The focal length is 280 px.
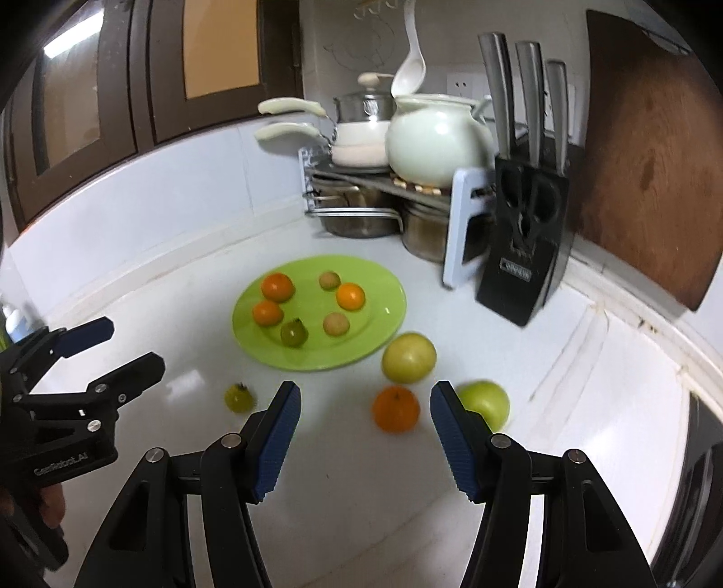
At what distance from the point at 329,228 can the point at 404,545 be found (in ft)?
1.697

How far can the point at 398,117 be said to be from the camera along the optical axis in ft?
0.994

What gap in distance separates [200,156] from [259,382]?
0.452 m

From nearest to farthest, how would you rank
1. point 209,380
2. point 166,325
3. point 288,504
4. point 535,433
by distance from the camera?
1. point 288,504
2. point 535,433
3. point 209,380
4. point 166,325

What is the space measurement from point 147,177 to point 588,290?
0.819m

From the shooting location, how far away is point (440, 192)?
33.3cm

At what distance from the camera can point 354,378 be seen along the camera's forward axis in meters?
0.275

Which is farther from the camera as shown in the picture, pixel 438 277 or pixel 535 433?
pixel 438 277

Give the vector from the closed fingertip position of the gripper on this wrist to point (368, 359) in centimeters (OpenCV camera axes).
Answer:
(0.2, 1.6, 16.5)

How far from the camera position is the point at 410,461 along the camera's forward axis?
20.5 cm

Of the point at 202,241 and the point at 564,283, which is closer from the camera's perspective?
the point at 564,283

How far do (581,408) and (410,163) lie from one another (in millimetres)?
358

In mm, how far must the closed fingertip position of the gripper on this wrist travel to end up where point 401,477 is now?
121

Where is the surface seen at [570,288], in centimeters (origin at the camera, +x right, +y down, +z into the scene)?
(34.9, -3.8, 38.2)

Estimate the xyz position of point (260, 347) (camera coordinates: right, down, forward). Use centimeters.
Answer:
(-11.6, 4.0, 29.0)

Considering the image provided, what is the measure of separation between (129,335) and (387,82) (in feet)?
2.039

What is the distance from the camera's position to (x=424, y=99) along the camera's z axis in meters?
0.260

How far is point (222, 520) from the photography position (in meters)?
0.043

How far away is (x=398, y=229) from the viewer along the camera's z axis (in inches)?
20.53

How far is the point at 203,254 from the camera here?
50.6 cm

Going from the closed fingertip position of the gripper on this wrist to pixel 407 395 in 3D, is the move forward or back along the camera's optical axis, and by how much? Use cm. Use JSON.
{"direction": "forward", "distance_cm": 9.0}

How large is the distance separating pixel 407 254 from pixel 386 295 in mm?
144

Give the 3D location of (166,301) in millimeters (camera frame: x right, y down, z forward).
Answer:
(-348, -17, 395)

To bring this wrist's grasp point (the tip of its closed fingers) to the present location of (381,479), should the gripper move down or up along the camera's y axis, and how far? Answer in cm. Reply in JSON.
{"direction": "down", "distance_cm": 9.8}

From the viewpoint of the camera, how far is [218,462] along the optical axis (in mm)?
60

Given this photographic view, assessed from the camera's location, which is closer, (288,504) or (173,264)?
(288,504)

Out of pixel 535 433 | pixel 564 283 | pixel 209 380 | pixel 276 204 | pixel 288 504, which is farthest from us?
pixel 276 204
